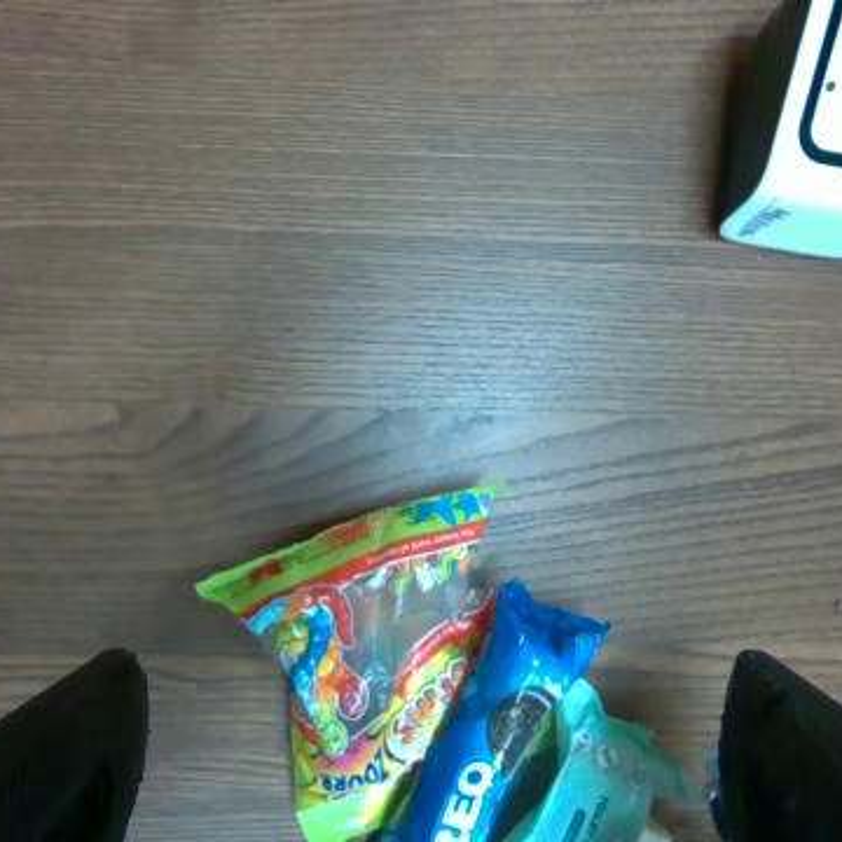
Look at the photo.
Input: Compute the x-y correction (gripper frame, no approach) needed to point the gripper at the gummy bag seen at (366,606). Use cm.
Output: 2.5 cm to the left, then 14.4 cm down
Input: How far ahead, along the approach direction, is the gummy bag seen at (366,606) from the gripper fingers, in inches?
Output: 7.5 in
